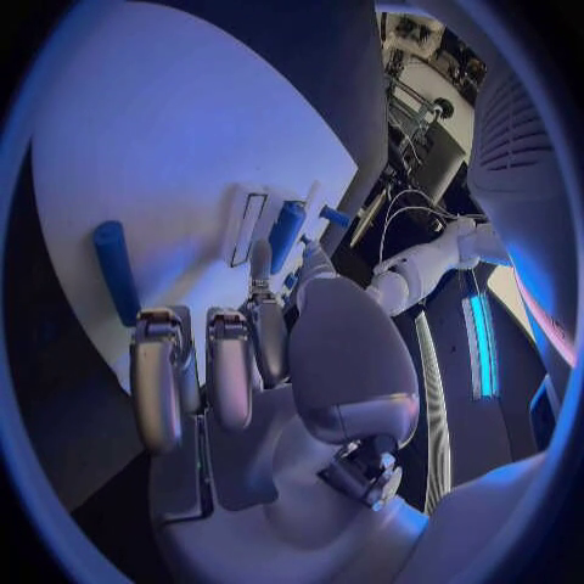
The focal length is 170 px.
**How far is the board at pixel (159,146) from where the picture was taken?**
~5 cm

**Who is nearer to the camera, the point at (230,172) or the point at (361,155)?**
the point at (230,172)

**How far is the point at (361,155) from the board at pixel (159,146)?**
~33 cm

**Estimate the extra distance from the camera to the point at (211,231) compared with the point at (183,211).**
~3 cm

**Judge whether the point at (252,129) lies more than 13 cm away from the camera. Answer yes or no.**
no

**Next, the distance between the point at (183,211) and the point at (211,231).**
~3 cm

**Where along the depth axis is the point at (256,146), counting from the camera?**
~9 cm

